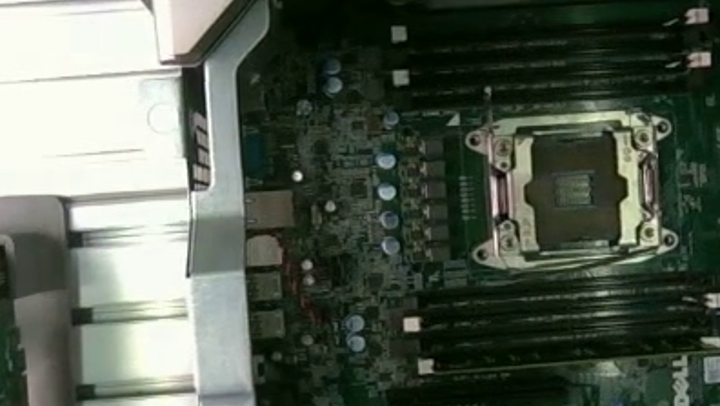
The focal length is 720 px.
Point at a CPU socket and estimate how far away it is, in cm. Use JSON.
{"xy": [573, 192], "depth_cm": 35.1}
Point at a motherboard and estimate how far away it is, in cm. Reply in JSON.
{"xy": [548, 253], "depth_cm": 35.1}
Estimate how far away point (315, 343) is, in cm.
35.2
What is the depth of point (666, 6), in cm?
34.7
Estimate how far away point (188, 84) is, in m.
0.22
